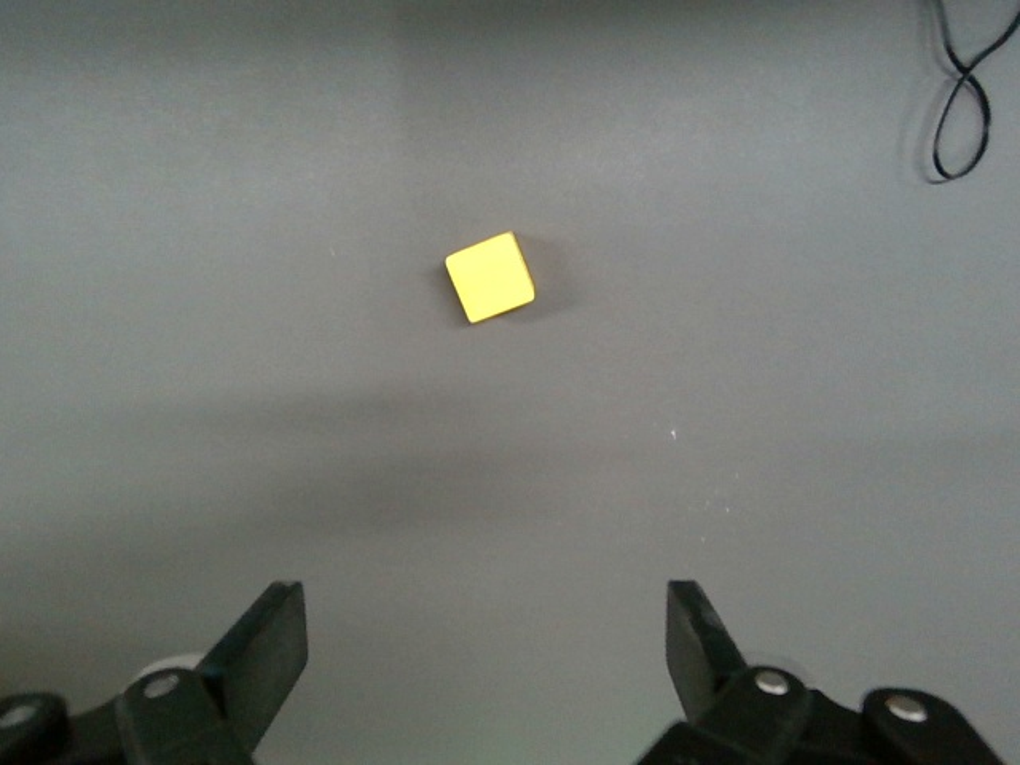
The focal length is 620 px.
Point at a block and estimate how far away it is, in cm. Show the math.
Pixel: (490, 276)
Edge pixels: (454, 293), (527, 263)
Apparent span = √((527 - 454)² + (293 - 263)²) = 79 px
Actual span ≈ 5.4 cm
Depth = focal length × actual span / apparent span = 620 × 5.4 / 79 = 42.4 cm
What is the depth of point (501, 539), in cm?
53.5
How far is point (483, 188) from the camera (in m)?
0.461
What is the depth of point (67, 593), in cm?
55.7
